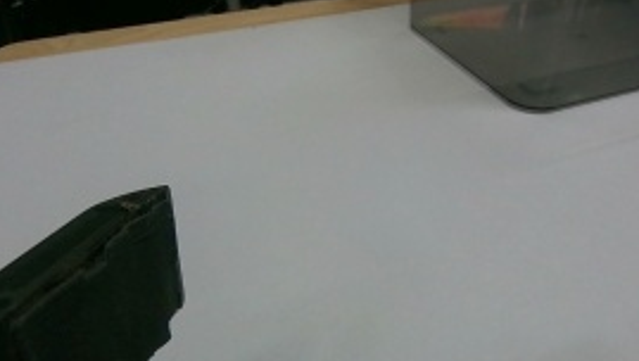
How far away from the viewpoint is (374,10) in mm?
438

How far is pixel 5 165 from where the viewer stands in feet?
0.946

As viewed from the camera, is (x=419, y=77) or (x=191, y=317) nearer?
(x=191, y=317)

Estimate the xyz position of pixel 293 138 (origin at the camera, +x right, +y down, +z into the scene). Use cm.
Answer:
(-1.3, -2.3, 28.8)

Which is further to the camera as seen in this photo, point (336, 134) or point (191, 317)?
point (336, 134)

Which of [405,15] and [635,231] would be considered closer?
[635,231]

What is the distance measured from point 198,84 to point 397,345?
0.232 m

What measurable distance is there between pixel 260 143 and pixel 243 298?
106mm

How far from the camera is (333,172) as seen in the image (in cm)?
26.2

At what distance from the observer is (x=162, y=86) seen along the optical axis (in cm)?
34.8

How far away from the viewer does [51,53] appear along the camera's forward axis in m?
0.447

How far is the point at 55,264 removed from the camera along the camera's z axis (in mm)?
67

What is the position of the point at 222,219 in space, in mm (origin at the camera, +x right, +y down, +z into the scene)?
(-43, 18, 239)

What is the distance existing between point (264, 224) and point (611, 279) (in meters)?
0.147

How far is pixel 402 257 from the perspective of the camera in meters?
0.210

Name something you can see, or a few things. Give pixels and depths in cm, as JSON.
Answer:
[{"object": "bin", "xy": [597, 27], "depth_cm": 26.6}]

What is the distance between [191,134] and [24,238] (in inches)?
3.80

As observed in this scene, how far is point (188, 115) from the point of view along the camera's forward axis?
12.44 inches
